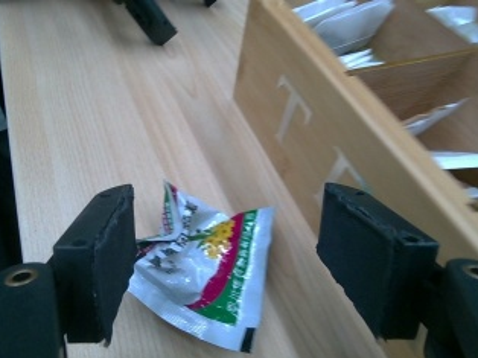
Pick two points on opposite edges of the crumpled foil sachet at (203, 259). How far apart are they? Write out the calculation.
Real size ≈ 6.1 cm
Endpoints: (186, 331), (215, 211)
Size in pixels = √((215 - 186)² + (331 - 211)²) = 123 px
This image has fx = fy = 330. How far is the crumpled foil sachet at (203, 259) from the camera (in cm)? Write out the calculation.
Depth = focal length × real size / size in pixels = 330 × 6.1 / 123 = 16.4 cm
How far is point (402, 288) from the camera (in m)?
0.070
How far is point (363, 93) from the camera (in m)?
0.133
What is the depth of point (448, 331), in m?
0.062
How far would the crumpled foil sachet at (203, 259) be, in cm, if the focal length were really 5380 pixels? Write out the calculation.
Depth = focal length × real size / size in pixels = 5380 × 6.1 / 123 = 266.8 cm
